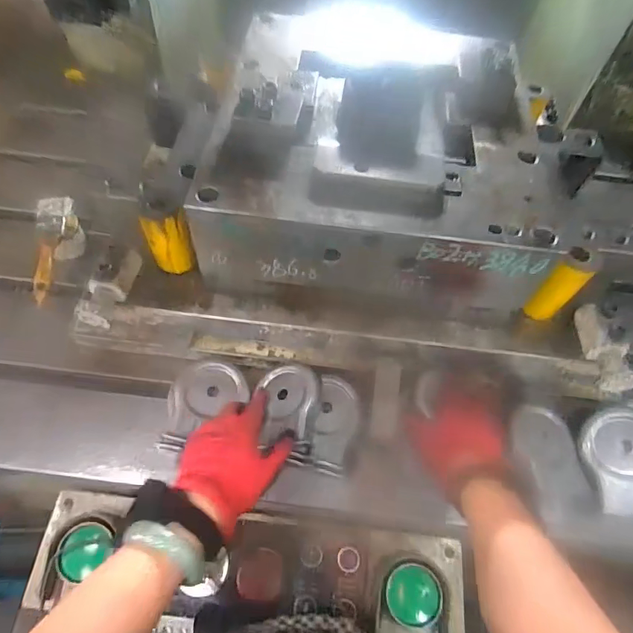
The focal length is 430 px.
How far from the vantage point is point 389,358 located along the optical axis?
0.62 metres

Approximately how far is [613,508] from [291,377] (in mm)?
437

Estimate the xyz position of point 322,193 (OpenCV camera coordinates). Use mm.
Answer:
(5, -126, 445)

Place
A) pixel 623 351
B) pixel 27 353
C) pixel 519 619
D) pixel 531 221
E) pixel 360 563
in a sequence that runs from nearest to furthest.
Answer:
pixel 519 619, pixel 531 221, pixel 623 351, pixel 360 563, pixel 27 353

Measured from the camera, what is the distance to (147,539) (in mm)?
343

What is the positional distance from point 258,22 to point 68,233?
1.415ft

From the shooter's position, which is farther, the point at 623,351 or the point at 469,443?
the point at 469,443

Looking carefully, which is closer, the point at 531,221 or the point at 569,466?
the point at 531,221

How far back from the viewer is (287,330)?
0.53 m

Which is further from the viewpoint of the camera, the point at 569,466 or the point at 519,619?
the point at 569,466

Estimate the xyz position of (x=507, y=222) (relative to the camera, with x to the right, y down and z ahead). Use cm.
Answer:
(19.7, -9.7, 45.2)

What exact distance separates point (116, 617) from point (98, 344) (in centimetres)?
40.7

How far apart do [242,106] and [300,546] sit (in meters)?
0.55

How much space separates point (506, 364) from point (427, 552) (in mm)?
275

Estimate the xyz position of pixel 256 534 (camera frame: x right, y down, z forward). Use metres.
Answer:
(-0.079, 0.287, 0.556)

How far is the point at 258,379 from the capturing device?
1.996 ft

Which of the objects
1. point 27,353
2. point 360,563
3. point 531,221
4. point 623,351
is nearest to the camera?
point 531,221

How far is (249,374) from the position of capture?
0.61 meters

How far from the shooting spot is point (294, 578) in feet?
1.79

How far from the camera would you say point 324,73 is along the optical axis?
1.919 feet

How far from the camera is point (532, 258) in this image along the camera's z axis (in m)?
0.45

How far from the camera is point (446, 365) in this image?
1.964 feet

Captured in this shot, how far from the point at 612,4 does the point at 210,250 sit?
101.5 centimetres
